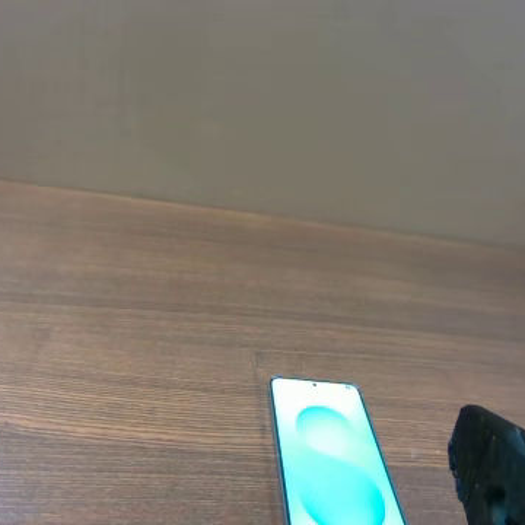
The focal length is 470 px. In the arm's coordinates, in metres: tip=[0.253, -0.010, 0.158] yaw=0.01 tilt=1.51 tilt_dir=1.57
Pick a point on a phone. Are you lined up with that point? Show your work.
Phone: at (334, 460)
Where the gripper would land, going straight down: below the picture
Error right in the picture ~ 0.097 m
Error up in the picture ~ 0.131 m
Picture right, in the arm's axes = (cos(yaw), sin(yaw)) = (cos(0.01), sin(0.01)) = (1.000, 0.010)
Picture up, in the arm's axes = (-sin(yaw), cos(yaw)) = (-0.010, 1.000)
Move = error right * picture right + error up * picture up = 0.097 * (1.000, 0.010) + 0.131 * (-0.010, 1.000) = (0.096, 0.132) m
Goal = tip + move = (0.253, -0.010) + (0.096, 0.132) = (0.349, 0.122) m
Length of the move = sqrt(0.096**2 + 0.132**2) = 0.163 m
Lined up (within 0.02 m)? 0.163 >= 0.02, so no
